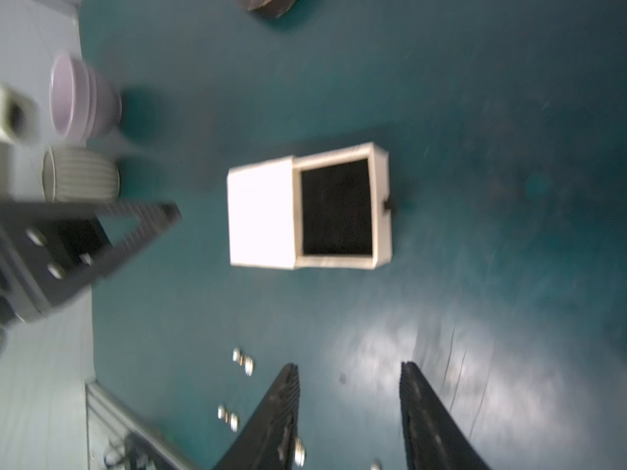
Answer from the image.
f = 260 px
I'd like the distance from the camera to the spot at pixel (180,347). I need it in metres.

Approx. 0.395 m

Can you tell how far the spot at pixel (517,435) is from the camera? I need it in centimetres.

Approx. 15.4 cm

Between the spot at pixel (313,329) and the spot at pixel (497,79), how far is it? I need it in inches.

Approx. 9.0 in

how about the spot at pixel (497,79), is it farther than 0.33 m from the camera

Nope

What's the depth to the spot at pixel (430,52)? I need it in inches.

Approx. 7.0 in

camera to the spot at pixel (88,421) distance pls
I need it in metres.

Approx. 0.637 m

